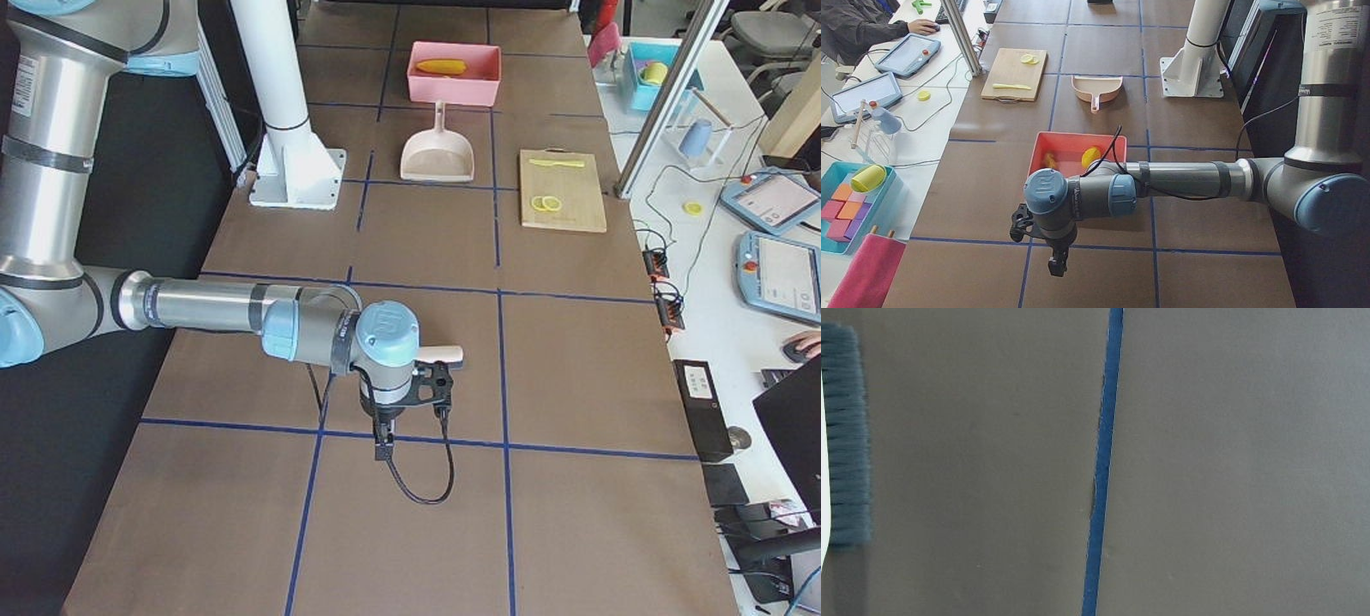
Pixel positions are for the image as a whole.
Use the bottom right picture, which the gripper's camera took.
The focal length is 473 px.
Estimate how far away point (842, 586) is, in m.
0.332
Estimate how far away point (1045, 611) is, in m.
0.337
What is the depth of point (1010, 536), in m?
0.332
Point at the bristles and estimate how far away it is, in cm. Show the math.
Location: (844, 436)
Edges: (841, 324), (852, 545)
Apparent span = sqrt((852 - 841)^2 + (545 - 324)^2) = 221 px
Real span ≈ 14.9 cm
Depth = focal length * real span / apparent span = 473 * 14.9 / 221 = 31.9 cm
